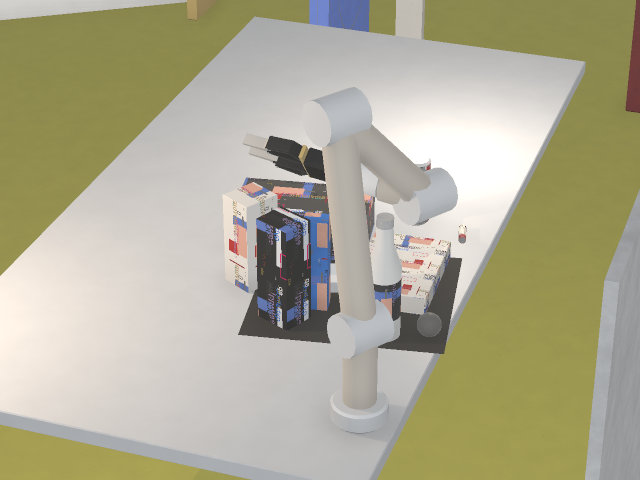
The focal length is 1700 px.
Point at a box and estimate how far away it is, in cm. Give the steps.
Location: (244, 232)
Endpoints: (250, 183), (250, 291)
Size in the image = 291 - 183 = 108 px
Actual size ≈ 19.5 cm
Depth = focal length · actual size / size in the image = 1700 · 19.5 / 108 = 306.9 cm
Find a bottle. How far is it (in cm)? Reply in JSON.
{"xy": [387, 269], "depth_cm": 285.1}
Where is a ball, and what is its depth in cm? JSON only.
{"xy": [429, 324], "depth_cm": 290.9}
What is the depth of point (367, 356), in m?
2.644
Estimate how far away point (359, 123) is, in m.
2.501
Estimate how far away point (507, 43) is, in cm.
598.0
